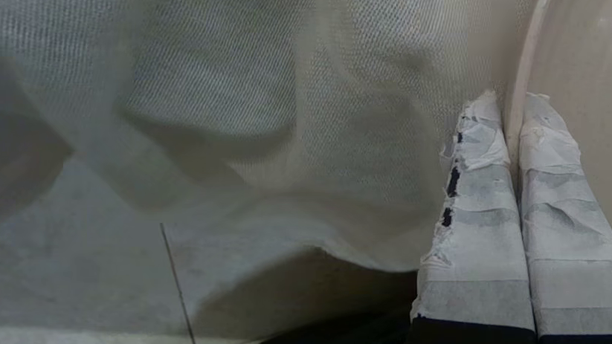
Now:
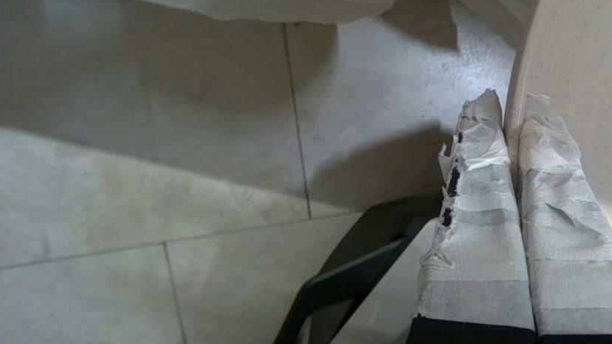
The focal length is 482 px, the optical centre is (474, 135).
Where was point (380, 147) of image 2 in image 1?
[272, 271]
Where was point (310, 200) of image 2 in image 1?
[195, 338]
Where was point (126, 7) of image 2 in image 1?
out of view
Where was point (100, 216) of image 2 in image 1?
out of view
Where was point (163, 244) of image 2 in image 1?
out of view
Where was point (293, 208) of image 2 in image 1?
out of view
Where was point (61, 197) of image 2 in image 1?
out of view
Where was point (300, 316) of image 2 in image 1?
out of view
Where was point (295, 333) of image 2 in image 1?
out of view
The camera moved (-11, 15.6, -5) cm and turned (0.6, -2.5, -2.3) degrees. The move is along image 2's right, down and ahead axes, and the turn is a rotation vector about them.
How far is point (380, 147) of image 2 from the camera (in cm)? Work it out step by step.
In image 1: (272, 271)
Lens distortion: small
Without the rotation = (272, 271) rotated by (-0.6, 2.5, 2.3) degrees = (290, 266)
Parallax in y = 266 − 147 = 119 px
Pixels from centre = 266 − 135 = 131 px
Depth = (focal length × move down − pixels from centre × move ahead) ÷ parallax = (482 × 15.6 − 131 × (-5)) ÷ 119 = (7519.2 − (-655)) ÷ 119 = 8174.2 ÷ 119 = 68.7 cm
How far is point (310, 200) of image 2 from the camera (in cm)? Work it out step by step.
In image 1: (195, 338)
Lens distortion: too large to triangulate
Depth ≈ 65.3 cm
